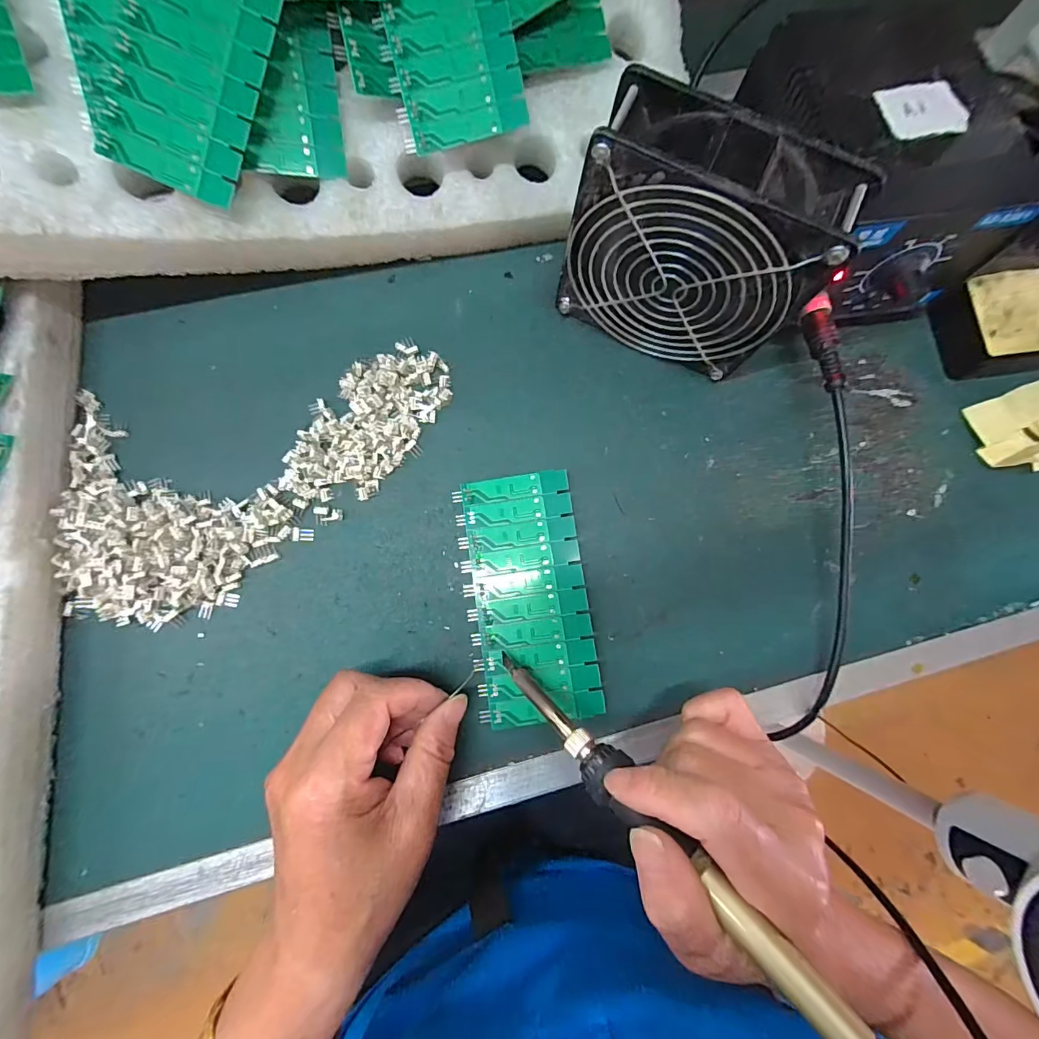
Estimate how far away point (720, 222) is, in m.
0.222
